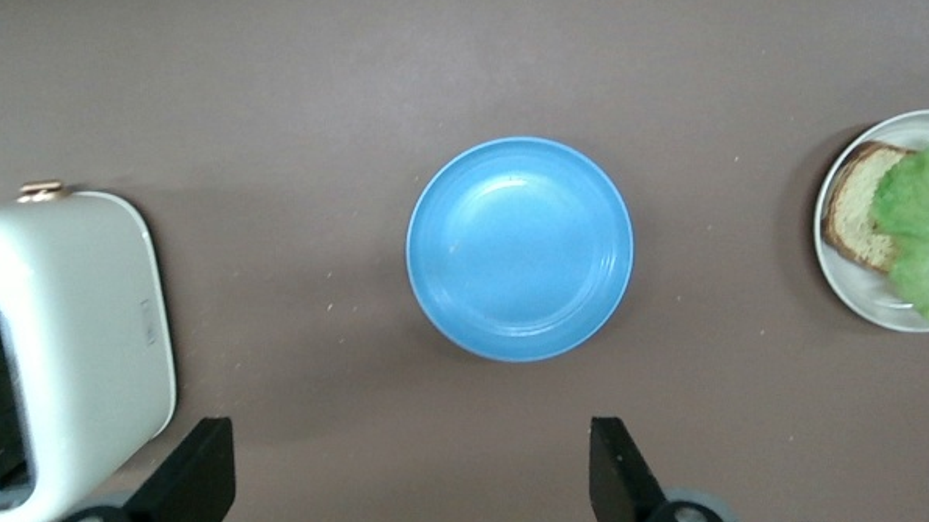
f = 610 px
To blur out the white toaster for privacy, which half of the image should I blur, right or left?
left

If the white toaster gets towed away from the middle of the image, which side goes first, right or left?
left

